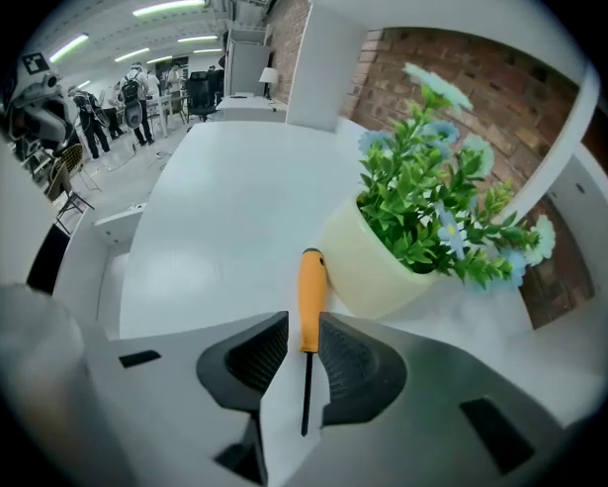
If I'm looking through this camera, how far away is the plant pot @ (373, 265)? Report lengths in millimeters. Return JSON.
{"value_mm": 105}

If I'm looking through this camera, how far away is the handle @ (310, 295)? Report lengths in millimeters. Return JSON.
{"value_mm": 133}

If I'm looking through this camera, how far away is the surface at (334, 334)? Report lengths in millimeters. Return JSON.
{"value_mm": 83}

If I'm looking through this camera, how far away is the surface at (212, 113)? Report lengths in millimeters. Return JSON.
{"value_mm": 2072}

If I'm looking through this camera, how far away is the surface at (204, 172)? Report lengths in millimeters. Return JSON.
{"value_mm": 227}

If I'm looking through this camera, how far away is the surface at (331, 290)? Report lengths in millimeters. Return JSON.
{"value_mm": 151}

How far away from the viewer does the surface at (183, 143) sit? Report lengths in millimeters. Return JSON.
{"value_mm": 293}

